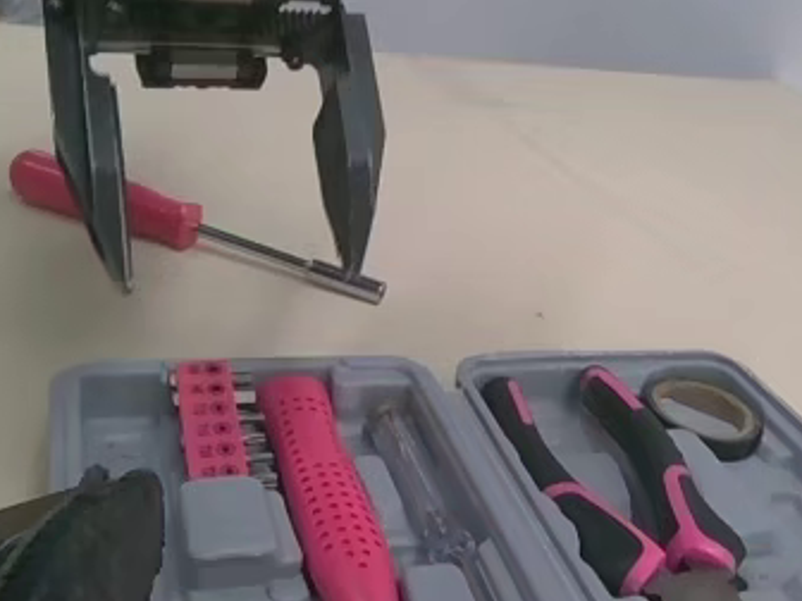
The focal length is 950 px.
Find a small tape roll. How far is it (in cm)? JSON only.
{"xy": [695, 406], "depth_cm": 34.5}
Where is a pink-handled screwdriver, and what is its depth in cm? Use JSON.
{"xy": [158, 218], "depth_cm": 39.8}
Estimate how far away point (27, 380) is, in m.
0.302
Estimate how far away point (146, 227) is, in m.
0.400
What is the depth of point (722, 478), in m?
0.301
